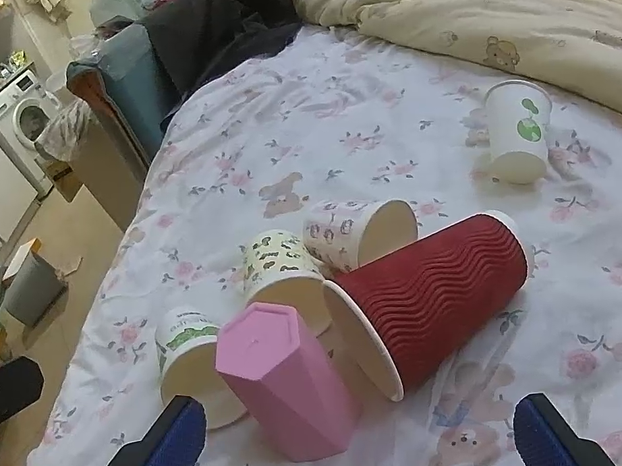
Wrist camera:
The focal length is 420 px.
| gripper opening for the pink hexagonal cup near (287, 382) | 5 cm |
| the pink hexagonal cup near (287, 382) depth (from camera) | 20 cm |
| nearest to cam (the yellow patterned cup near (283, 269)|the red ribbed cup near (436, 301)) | The red ribbed cup |
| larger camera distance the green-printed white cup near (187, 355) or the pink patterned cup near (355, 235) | The pink patterned cup |
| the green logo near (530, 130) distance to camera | 33 cm |
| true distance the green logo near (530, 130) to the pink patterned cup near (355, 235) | 19 cm |
